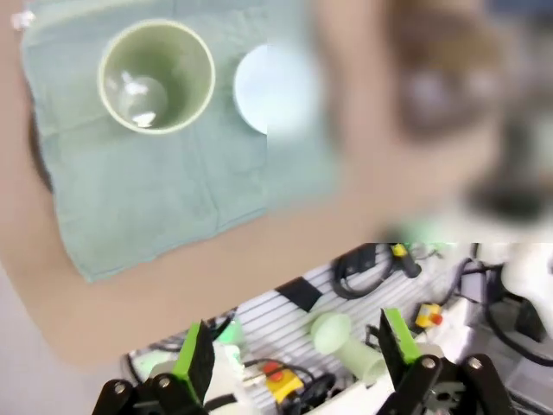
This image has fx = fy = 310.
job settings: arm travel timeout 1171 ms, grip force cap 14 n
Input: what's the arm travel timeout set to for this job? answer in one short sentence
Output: the arm travel timeout is 1171 ms.
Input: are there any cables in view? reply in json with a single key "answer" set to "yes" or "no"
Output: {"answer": "yes"}
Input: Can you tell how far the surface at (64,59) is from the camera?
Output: approximately 257 millimeters
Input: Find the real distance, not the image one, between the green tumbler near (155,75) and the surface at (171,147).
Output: approximately 90 millimeters
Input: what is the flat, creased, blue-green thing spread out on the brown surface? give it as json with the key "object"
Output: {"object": "cloth"}
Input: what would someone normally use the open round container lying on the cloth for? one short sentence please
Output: it's normally used for holding a drink.
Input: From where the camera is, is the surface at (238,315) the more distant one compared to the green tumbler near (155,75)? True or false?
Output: true
